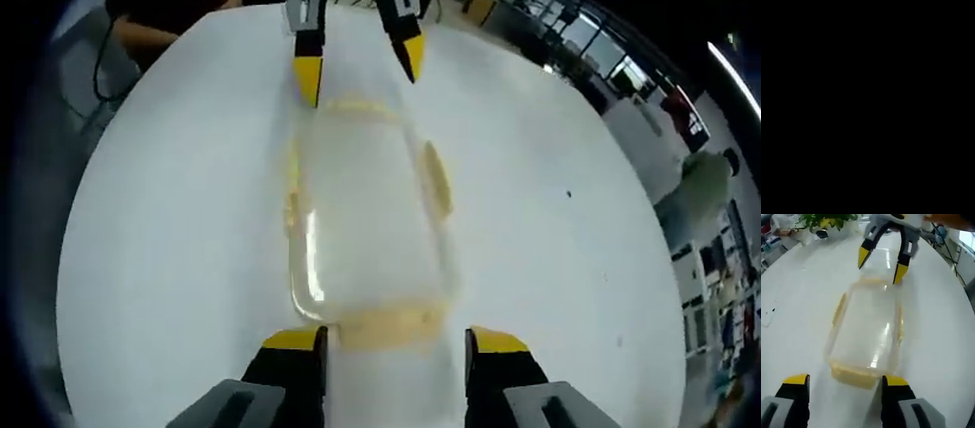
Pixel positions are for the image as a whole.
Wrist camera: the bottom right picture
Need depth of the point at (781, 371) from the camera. 12.9 centimetres.
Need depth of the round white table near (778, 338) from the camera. 16.4 centimetres.
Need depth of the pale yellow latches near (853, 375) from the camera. 13.4 centimetres.
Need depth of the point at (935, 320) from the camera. 17.6 centimetres.
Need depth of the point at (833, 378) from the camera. 13.1 centimetres.
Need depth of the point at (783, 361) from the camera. 13.9 centimetres.
